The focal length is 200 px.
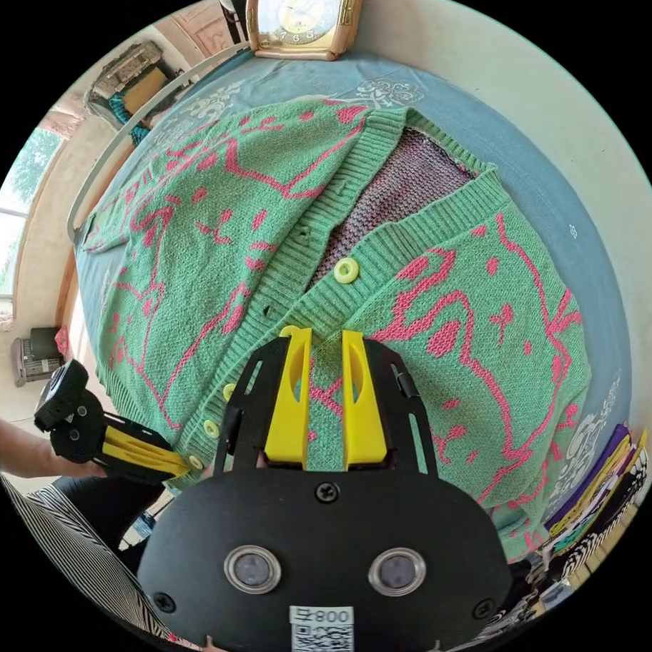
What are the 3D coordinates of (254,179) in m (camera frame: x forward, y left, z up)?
(0.180, 0.078, 0.161)

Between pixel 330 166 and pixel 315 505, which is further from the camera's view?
pixel 330 166

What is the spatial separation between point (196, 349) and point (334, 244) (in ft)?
0.567

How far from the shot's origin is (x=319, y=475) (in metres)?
0.045

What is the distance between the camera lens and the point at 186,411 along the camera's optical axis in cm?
18.5

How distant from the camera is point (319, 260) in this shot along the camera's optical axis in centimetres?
16.9

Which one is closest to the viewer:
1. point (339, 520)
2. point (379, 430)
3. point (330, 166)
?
point (339, 520)

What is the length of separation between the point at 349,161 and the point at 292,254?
12.2 centimetres

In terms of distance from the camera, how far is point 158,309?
19.0 cm

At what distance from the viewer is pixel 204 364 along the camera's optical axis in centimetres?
18.3

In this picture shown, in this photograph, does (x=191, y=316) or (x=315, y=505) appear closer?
(x=315, y=505)

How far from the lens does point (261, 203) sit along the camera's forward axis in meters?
0.176

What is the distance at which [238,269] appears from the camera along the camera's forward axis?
0.584 ft

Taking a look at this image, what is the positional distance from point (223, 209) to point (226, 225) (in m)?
0.022

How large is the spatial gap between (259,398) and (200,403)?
166mm

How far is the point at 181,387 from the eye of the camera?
0.608 ft

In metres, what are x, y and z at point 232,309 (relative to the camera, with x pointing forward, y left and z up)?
(0.180, 0.089, 0.017)

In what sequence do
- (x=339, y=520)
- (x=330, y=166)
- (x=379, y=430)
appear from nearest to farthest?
1. (x=339, y=520)
2. (x=379, y=430)
3. (x=330, y=166)

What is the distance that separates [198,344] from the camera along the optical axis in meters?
0.184

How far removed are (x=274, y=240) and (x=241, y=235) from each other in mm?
40

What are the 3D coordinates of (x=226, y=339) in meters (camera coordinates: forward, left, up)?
(0.180, 0.097, -0.012)

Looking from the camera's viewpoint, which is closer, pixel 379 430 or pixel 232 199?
pixel 379 430

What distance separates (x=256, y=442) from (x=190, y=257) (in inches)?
8.25
